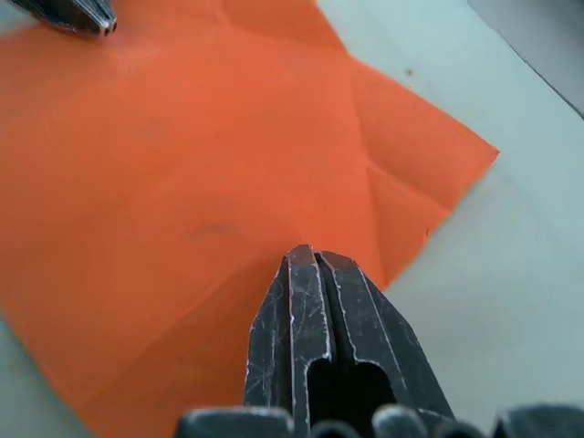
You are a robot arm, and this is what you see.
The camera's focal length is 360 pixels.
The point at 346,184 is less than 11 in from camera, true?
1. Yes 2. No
1
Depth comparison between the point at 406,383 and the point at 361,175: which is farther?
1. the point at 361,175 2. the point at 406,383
1
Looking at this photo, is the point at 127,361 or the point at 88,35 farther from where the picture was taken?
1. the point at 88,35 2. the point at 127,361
1
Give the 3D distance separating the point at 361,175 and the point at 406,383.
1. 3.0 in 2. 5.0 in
1
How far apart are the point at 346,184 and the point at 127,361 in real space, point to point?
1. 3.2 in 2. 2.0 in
1
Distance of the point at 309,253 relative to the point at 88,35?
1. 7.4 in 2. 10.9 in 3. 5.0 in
3
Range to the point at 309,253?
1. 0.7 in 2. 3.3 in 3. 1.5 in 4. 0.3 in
2
